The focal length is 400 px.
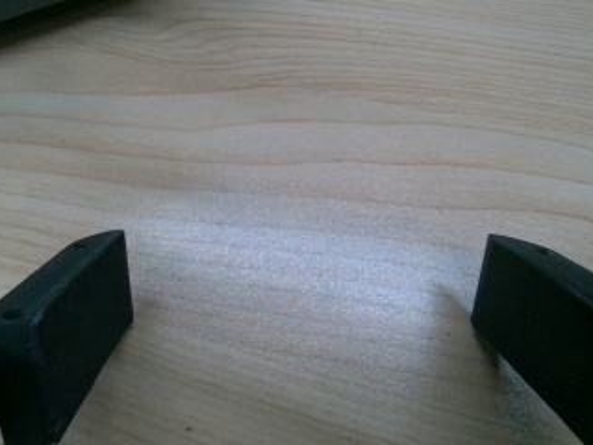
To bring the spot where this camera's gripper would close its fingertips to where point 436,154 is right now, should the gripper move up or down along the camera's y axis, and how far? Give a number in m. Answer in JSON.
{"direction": "up", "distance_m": 0.021}

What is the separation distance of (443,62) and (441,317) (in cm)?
6.4

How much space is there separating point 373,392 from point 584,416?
0.086ft

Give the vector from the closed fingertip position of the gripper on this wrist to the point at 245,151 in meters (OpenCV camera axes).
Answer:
(-0.010, -0.021, -0.030)

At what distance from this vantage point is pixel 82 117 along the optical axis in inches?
3.26

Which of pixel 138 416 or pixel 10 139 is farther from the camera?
pixel 10 139

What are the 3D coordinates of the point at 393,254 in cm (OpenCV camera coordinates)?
(1.7, 0.6, 7.4)

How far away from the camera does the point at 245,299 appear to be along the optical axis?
0.068 metres

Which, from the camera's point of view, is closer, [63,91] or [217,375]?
[217,375]

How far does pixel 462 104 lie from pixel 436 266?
4.1cm

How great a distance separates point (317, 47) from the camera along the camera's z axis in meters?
0.099

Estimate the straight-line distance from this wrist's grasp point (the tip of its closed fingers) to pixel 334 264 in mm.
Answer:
41

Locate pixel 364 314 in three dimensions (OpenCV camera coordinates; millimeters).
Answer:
(11, 15, 69)

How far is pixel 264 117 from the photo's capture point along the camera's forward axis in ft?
0.284

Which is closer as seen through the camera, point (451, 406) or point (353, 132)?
point (451, 406)

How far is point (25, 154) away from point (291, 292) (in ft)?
0.199

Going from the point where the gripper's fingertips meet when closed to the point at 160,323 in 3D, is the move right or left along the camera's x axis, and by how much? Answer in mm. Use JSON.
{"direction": "left", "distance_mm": 22}

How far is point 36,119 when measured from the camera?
8.2cm

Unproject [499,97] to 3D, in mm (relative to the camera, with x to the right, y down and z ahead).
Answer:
(46, -29, 96)

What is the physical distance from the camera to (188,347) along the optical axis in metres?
0.064

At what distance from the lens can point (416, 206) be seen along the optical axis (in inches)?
3.14

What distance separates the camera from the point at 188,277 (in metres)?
0.069

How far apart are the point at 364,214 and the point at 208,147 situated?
1.34 inches

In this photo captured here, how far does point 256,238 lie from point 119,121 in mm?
40

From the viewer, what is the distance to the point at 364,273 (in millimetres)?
72
